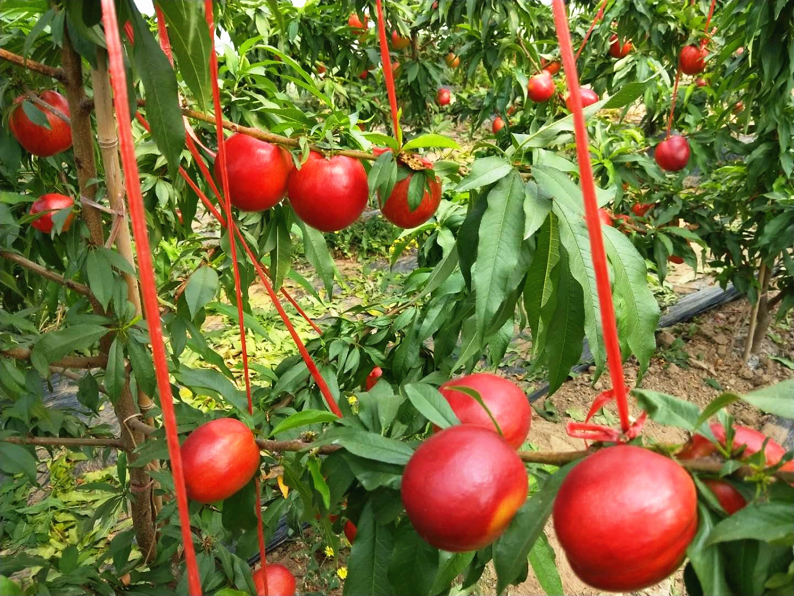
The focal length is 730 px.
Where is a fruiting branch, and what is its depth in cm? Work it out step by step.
Location: (274, 137)
Endpoints: (182, 112), (375, 158)
Apparent size = sqrt((375 - 182)^2 + (158 - 112)^2) = 198 px
Real size: about 18.2 cm
Distance = focal length * real size / apparent size = 730 * 18.2 / 198 = 67.1 cm
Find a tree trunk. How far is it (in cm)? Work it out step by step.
Location: (97, 240)
Endpoints: (65, 30), (149, 558)
Apparent size = sqrt((149 - 65)^2 + (558 - 30)^2) = 535 px
Real size: about 52.4 cm
Distance = focal length * real size / apparent size = 730 * 52.4 / 535 = 71.5 cm
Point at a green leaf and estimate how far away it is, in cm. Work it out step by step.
Location: (582, 274)
Endpoints: (561, 202), (602, 366)
Apparent size = sqrt((602 - 561)^2 + (366 - 202)^2) = 169 px
Real size: about 13.6 cm
Distance = focal length * real size / apparent size = 730 * 13.6 / 169 = 58.7 cm
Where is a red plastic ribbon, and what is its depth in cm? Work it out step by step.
Location: (673, 100)
Endpoints: (667, 137), (680, 60)
Apparent size = sqrt((680 - 667)^2 + (137 - 60)^2) = 78 px
Real size: about 16.6 cm
Distance = focal length * real size / apparent size = 730 * 16.6 / 78 = 155.4 cm
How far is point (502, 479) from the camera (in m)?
0.419
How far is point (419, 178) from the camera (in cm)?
67.3
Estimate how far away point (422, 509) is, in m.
0.422
